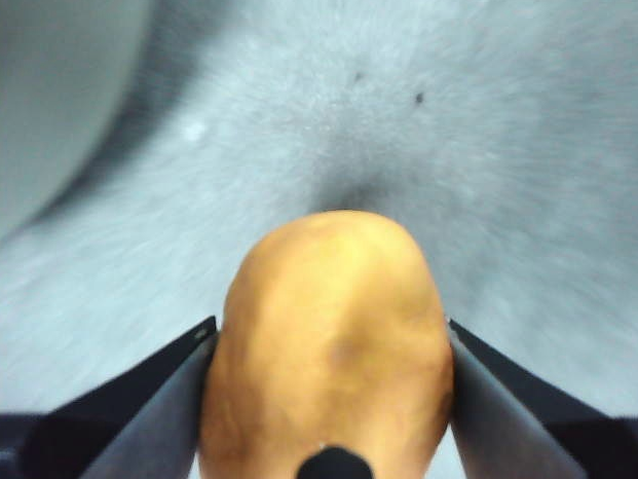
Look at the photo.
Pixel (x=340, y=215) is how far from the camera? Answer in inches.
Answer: roughly 4 inches
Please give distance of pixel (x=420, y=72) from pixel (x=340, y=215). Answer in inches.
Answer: roughly 4 inches
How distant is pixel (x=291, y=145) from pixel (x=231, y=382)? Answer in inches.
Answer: roughly 4 inches
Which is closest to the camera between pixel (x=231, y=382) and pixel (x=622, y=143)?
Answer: pixel (x=231, y=382)
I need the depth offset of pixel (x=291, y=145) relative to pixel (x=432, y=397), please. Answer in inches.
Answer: roughly 3 inches
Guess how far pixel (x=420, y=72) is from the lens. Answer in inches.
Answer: roughly 7 inches
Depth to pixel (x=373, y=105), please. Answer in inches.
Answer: roughly 7 inches
